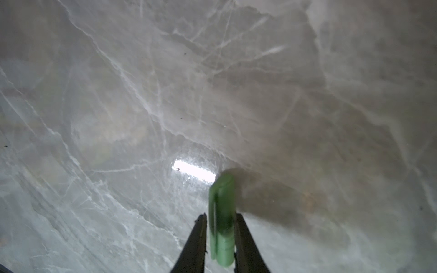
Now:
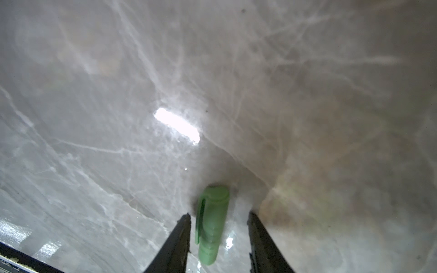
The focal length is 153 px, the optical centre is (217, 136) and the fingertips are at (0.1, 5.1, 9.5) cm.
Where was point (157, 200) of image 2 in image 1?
[164, 207]
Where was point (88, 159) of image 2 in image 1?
[112, 181]
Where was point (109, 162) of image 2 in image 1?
[126, 179]
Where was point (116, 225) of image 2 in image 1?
[136, 245]
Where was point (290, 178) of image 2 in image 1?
[256, 153]
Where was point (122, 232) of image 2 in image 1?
[142, 252]
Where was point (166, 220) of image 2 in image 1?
[174, 227]
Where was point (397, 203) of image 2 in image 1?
[353, 150]
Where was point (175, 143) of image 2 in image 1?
[167, 149]
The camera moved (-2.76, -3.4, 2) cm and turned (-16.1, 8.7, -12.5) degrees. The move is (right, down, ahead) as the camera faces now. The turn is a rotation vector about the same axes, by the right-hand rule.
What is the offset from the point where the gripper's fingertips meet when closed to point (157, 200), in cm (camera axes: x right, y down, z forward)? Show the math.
Same point in image 1: (164, 207)
Lens distortion: small
Without the rotation = (164, 207) rotated by (16.1, -8.7, 12.5) degrees = (132, 148)
Parallax in y = 148 - 200 = -52 px
Pixels from centre = 148 - 136 = 12 px
Depth = (focal length × move down - pixels from centre × move ahead) / parallax = (153 × (-3.4) - 12 × 2) / (-52) = (-520.2 - 24) / (-52) = -544.2 / (-52) = 10.5 cm
Right of the camera ≈ -4.1 cm
Down from the camera ≈ 4.1 cm
From the fingertips = (right, down, depth) - fingertips = (-4.1, 4.1, 10.5) - (0.1, 5.1, 9.5) = (-4.2, -1.0, 1.0) cm
Between the fingers? maybe
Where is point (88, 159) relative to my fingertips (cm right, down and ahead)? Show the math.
Same point in image 1: (112, 181)
Lens distortion: small
Without the rotation = (112, 181) rotated by (16.1, -8.7, 12.5) degrees = (73, 111)
Parallax in y = 111 - 159 = -48 px
Pixels from centre = 111 - 136 = -25 px
Depth = (focal length × move down - pixels from centre × move ahead) / parallax = (153 × (-3.4) - (-25) × 2) / (-48) = (-520.2 - (-50)) / (-48) = -470.2 / (-48) = 9.8 cm
Right of the camera = (x - centre x) × depth / focal length = (88 - 217) × 9.8 / 153 = -8.3 cm
Down from the camera = (y - centre y) × depth / focal length = (159 - 136) × 9.8 / 153 = 1.5 cm
From the fingertips = (right, down, depth) - fingertips = (-8.3, 1.5, 9.8) - (0.1, 5.1, 9.5) = (-8.4, -3.6, 0.3) cm
Between the fingers? no
